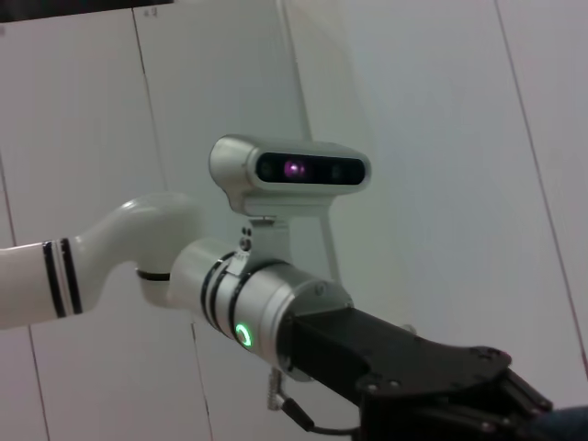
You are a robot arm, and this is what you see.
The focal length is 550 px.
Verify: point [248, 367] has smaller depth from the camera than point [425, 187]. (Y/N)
N

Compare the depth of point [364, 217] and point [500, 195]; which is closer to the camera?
Point [500, 195]

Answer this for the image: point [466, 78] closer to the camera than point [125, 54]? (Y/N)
Y

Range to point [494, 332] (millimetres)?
~727mm

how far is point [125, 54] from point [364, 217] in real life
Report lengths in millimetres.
~702mm

